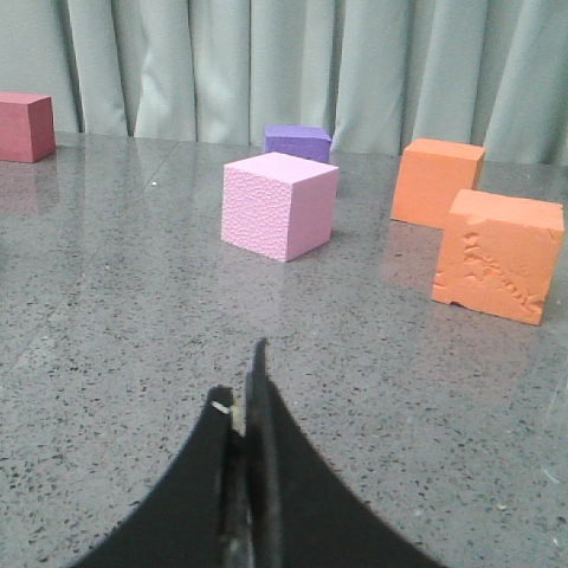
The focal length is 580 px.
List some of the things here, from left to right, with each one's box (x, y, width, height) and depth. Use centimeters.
1. pink cube: [221, 153, 117, 109]; 40.1 cm
2. purple cube: [264, 125, 67, 38]; 52.8 cm
3. orange cube: [392, 138, 93, 90]; 48.2 cm
4. orange cube: [432, 191, 132, 133]; 34.3 cm

